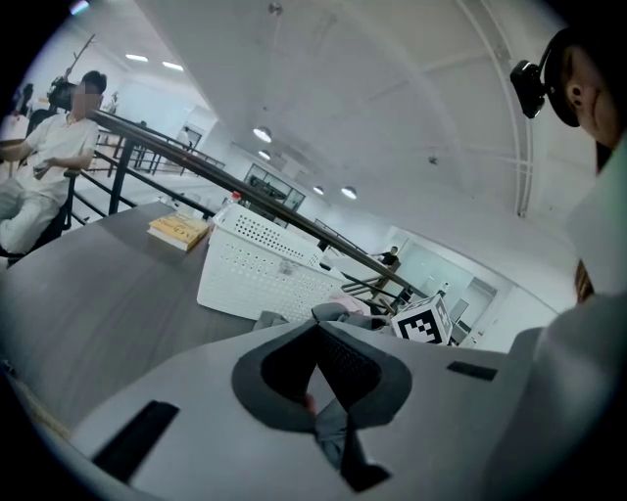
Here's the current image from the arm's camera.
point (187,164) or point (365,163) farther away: Point (365,163).
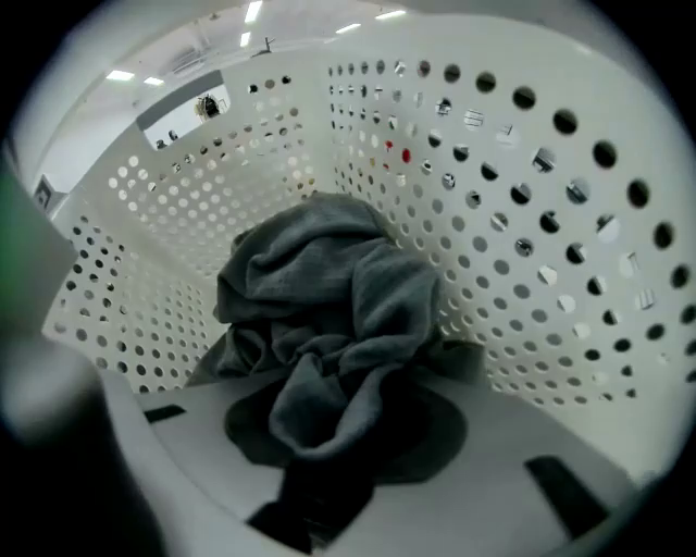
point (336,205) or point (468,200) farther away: Point (336,205).
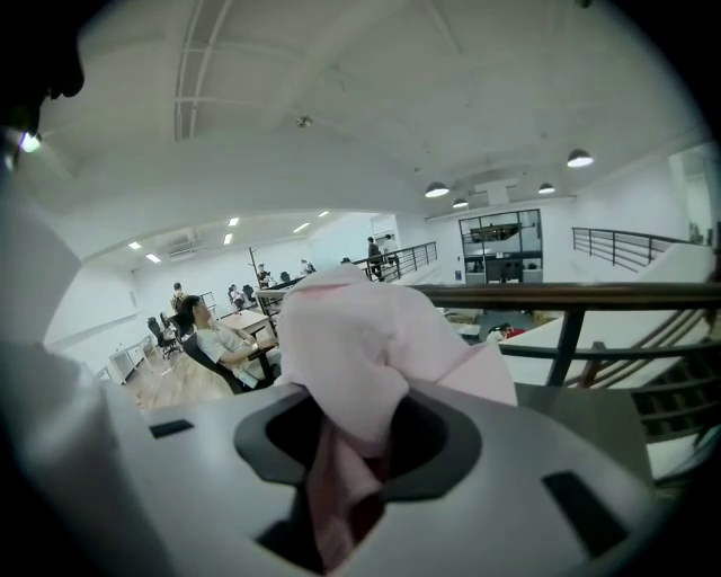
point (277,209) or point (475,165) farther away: Point (475,165).
